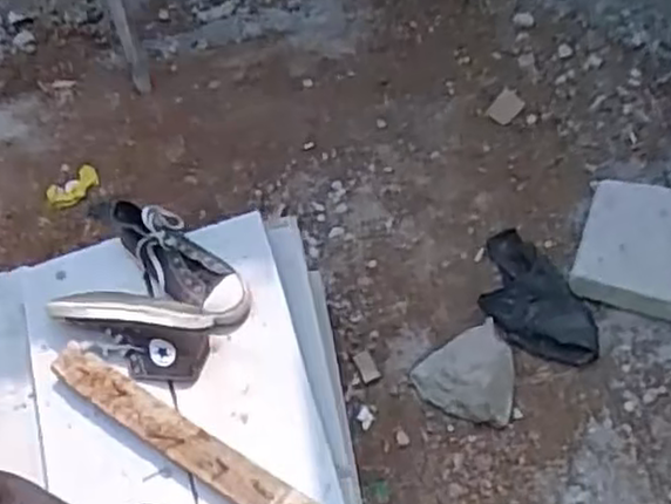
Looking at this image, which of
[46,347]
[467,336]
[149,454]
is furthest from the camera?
[467,336]

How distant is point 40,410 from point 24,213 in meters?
0.656

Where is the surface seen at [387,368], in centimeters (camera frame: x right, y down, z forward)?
(9.4, 21.0, 149.9)

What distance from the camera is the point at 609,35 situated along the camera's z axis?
1.906 metres

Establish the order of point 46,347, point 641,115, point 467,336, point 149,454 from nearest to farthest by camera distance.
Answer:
1. point 149,454
2. point 46,347
3. point 467,336
4. point 641,115

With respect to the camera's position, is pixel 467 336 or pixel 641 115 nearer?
pixel 467 336

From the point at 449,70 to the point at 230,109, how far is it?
0.489 m

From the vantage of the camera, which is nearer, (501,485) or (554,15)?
(501,485)

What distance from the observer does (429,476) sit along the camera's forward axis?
139.9cm

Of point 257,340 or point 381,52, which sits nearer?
point 257,340

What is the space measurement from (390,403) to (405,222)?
0.372m

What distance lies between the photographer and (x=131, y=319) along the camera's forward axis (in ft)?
3.958

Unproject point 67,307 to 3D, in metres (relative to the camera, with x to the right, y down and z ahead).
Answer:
(-0.393, 0.082, 1.230)

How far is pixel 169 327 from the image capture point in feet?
3.936

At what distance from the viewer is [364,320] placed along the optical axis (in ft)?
5.136

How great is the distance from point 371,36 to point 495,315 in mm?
784

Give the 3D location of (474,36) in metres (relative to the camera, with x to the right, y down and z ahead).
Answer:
(0.315, -0.488, 1.904)

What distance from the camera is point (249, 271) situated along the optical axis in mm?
1333

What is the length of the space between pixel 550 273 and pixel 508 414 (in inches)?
10.91

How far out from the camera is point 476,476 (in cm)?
138.7

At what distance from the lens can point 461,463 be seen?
1.402 metres

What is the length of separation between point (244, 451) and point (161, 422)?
124 mm

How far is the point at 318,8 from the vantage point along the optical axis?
6.663ft
